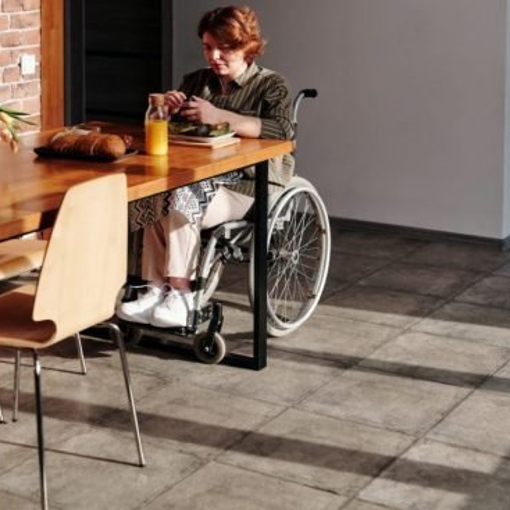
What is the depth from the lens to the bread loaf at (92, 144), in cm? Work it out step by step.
Opposite edges: (49, 138), (127, 148)
Actual size parallel to the image plane ~ 24.4 cm
Apparent size = sqrt((127 - 49)**2 + (148 - 138)**2) = 79 px
Focal length ~ 1280 px
Distance = focal length * actual size / apparent size = 1280 * 24.4 / 79 = 395.3 cm
